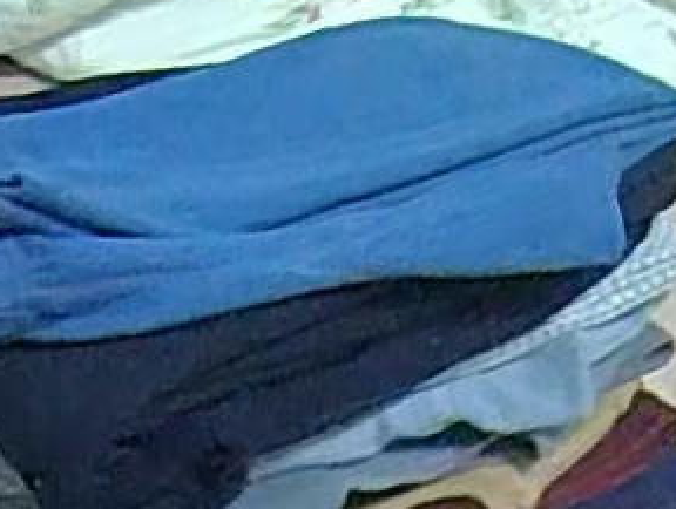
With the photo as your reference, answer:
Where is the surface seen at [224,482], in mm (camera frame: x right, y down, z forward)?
(-44, 88, 545)

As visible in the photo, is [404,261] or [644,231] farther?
[644,231]

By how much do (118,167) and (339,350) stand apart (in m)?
0.115

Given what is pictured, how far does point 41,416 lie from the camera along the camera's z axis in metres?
0.527

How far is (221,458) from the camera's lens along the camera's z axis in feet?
1.778

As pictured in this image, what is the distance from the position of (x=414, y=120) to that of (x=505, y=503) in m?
0.180

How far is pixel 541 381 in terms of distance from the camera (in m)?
0.653

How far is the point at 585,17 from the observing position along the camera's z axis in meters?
1.089

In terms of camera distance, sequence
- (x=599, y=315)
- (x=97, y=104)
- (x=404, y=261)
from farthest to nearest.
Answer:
(x=599, y=315), (x=97, y=104), (x=404, y=261)

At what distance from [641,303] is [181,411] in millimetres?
259

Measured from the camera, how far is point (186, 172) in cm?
56.4

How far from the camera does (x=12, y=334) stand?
51.1cm

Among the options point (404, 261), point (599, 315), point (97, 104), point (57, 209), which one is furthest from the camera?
point (599, 315)

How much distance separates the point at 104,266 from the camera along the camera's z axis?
1.666 feet

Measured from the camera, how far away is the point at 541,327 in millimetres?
656

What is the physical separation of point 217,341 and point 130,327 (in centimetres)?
3.4

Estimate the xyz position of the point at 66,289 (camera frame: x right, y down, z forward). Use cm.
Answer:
(-9.9, 1.3, 50.6)

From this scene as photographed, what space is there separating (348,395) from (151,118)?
5.76 inches

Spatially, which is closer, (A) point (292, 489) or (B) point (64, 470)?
(B) point (64, 470)

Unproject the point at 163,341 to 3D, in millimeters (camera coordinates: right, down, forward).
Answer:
(-65, 33, 524)

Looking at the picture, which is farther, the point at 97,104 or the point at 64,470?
the point at 97,104

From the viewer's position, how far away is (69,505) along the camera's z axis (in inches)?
21.19

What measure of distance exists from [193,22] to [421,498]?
500 mm
